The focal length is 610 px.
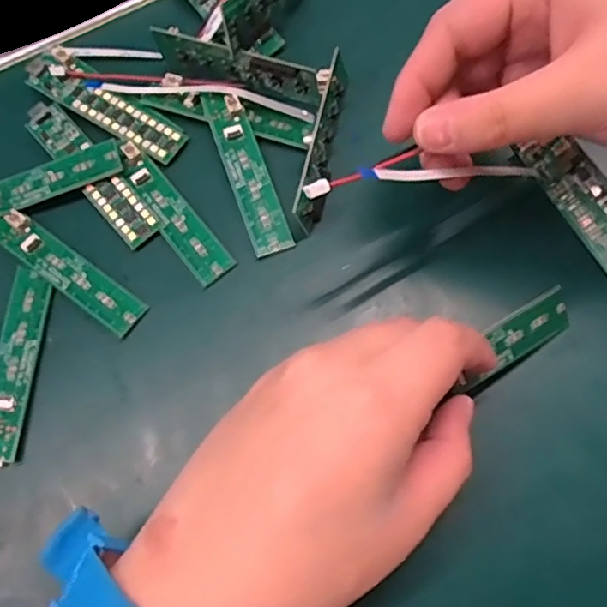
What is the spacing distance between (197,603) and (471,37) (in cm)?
19.1

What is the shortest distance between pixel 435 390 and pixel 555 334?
99 mm

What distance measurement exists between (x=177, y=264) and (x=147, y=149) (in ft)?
0.190

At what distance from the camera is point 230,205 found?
0.891 feet

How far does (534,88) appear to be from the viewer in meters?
0.189

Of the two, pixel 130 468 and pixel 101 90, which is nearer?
pixel 130 468

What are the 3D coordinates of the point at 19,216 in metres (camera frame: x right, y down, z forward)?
(-0.125, -0.038, 0.266)

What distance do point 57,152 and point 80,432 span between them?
0.127 metres

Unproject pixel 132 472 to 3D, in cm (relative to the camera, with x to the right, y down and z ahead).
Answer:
(-6.8, 6.7, 24.0)

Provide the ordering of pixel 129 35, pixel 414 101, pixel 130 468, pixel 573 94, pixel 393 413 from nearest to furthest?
pixel 393 413, pixel 573 94, pixel 414 101, pixel 130 468, pixel 129 35

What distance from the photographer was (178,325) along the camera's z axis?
0.255m

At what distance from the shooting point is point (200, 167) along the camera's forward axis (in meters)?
0.279

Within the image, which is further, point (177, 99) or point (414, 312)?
point (177, 99)

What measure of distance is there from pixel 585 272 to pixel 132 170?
0.667ft

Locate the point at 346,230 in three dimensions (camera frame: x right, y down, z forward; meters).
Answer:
(0.019, -0.033, 0.271)

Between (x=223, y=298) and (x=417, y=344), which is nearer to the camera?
(x=417, y=344)

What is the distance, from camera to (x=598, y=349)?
0.247 meters

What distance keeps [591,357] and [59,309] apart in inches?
8.76

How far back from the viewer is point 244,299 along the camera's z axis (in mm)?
258

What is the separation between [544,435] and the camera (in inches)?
9.27

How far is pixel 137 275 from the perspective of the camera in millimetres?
262

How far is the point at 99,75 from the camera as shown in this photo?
0.291 metres

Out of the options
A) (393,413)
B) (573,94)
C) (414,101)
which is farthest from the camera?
(414,101)
